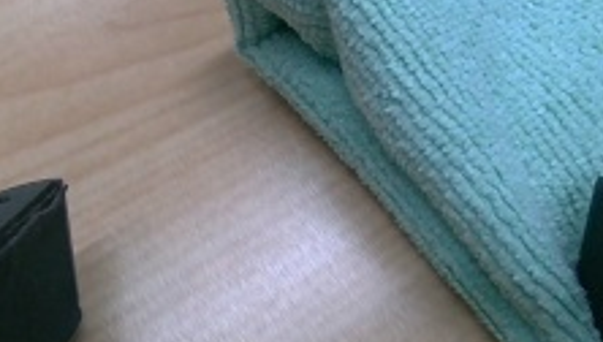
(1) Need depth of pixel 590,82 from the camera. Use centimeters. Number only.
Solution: 10.1
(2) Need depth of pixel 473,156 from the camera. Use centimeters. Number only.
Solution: 9.1
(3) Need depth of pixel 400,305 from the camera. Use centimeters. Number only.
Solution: 10.3
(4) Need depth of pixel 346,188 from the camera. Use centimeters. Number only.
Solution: 11.3
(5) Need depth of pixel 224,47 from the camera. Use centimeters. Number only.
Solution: 12.7
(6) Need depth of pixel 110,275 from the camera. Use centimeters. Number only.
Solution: 10.2
